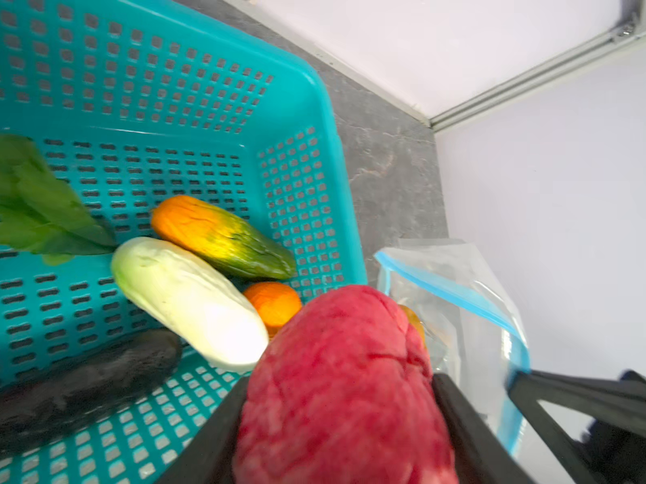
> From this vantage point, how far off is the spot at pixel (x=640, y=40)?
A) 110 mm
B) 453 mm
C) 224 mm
B)
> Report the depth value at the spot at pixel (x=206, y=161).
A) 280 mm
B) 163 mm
A)
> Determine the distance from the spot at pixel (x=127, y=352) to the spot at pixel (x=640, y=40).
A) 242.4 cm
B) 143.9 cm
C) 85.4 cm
C)
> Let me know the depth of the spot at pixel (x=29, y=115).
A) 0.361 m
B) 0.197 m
B)
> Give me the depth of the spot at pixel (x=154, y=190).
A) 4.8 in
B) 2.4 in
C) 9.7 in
C)
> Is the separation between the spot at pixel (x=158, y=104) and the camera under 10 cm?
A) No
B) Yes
A)
